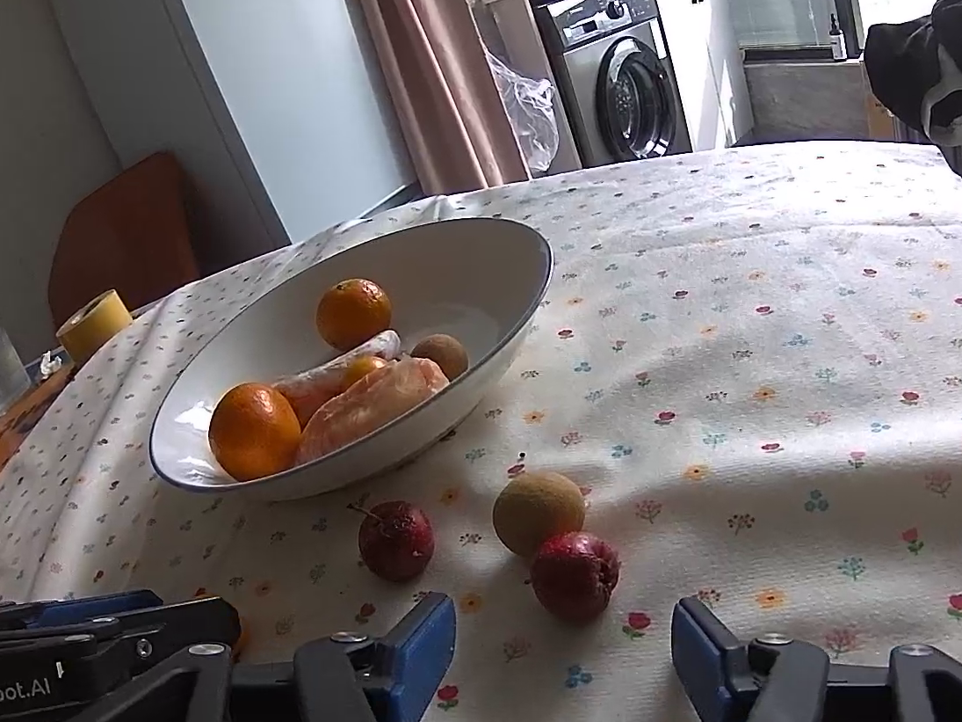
Camera-wise, the yellow tape roll or the dark red fruit near column 396, row 540, which is closer?
Going with the dark red fruit.
Distance of the tan round fruit near column 538, row 514 from the lens in centimeters?
I'd estimate 18.8 centimeters.
In this image, is the dark red fruit near column 396, row 540 narrower than 6 centimeters? True or false?
True.
Distance from the dark red fruit near column 396, row 540 to the white bowl near column 508, row 258 in centimeters?
15.9 centimeters
